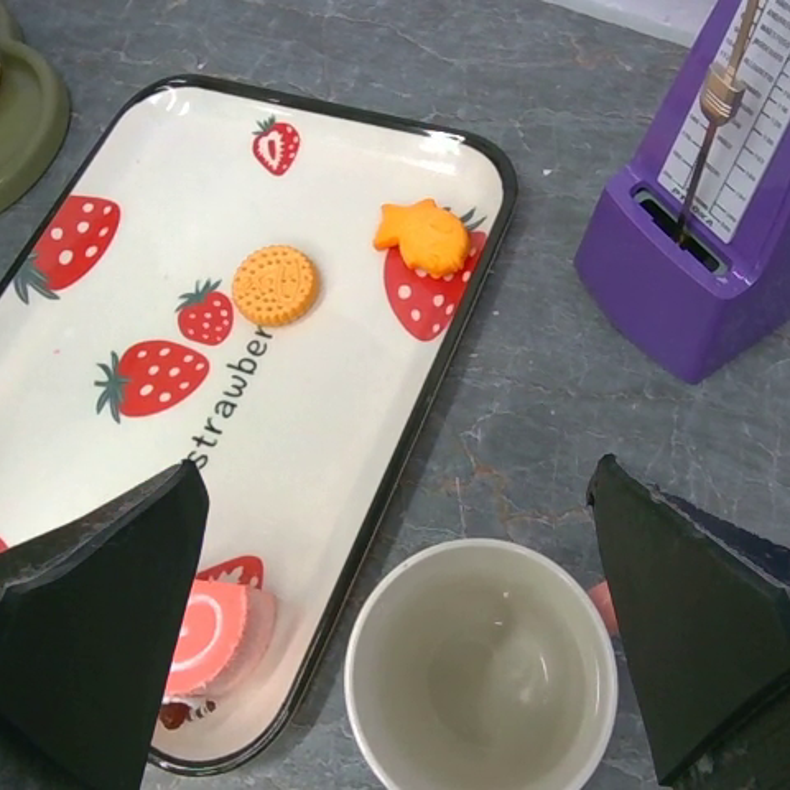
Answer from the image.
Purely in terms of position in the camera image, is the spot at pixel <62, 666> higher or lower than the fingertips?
lower
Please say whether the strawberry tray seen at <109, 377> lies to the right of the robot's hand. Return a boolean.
false
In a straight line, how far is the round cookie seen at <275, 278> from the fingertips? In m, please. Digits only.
0.261
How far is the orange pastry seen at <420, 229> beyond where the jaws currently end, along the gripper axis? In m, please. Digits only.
0.228
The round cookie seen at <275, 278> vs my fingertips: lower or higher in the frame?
higher
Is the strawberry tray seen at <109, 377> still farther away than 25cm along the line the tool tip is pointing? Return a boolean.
false
